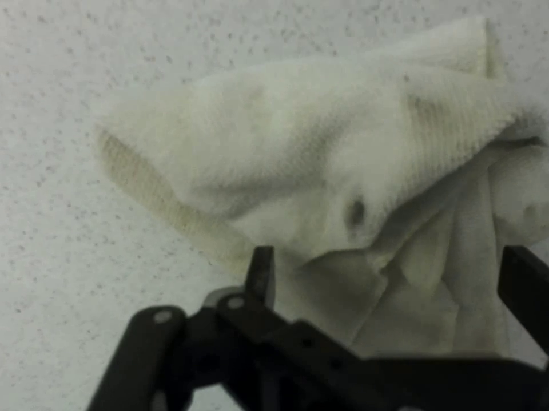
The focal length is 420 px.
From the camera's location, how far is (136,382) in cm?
8.8

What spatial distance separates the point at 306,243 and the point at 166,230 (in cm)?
7.0

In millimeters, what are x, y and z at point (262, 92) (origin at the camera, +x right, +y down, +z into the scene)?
(-4, -42, 156)

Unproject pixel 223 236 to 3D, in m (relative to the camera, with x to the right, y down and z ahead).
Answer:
(-0.021, 0.013, 0.177)

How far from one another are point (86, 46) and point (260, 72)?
69 mm

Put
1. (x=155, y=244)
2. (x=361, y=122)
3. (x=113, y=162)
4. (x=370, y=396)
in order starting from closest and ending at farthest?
(x=370, y=396)
(x=361, y=122)
(x=113, y=162)
(x=155, y=244)

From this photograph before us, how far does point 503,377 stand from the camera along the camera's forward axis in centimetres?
8.6

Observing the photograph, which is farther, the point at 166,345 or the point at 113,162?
the point at 113,162

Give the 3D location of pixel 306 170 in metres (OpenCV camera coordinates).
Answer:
(0.012, -0.013, 0.155)

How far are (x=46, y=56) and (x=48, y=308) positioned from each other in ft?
0.415

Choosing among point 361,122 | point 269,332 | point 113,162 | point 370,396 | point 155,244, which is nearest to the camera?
point 370,396

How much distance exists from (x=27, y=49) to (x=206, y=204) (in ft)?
0.302

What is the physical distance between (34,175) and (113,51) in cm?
6.9

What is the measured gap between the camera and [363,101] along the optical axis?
14.3cm

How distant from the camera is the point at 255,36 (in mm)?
159

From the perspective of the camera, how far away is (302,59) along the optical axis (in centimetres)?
15.8

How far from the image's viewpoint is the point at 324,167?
0.509 ft

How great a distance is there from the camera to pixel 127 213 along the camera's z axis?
19.7cm

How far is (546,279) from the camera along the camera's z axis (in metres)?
0.123

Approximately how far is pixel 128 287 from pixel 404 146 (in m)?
0.150

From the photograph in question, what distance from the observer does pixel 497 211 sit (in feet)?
0.563

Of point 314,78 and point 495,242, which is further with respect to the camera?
point 495,242

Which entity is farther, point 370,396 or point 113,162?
point 113,162
